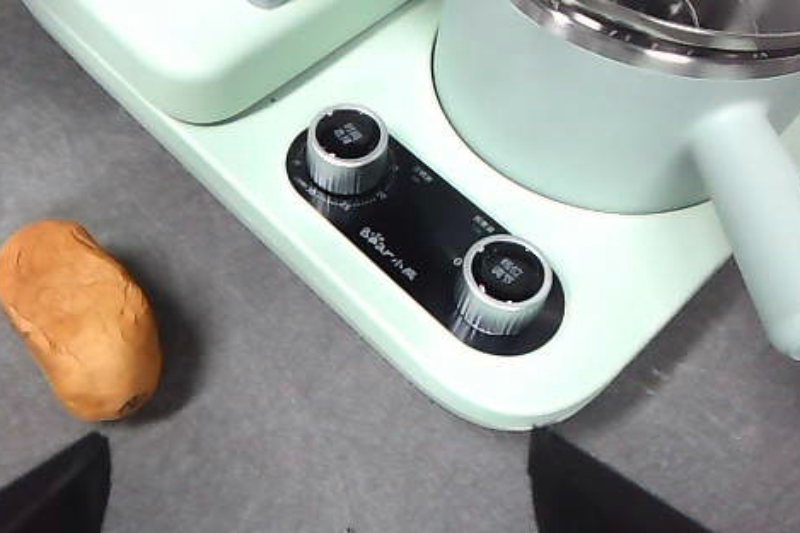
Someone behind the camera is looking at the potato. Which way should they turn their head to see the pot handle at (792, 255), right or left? right
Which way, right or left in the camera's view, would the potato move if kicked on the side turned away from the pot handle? right
